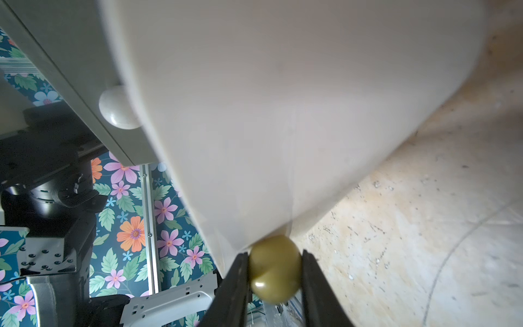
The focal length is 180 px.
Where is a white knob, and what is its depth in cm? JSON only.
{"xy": [116, 107], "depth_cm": 12.7}
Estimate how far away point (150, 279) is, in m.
0.71
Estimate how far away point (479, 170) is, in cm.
9.0
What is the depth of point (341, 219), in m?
0.20
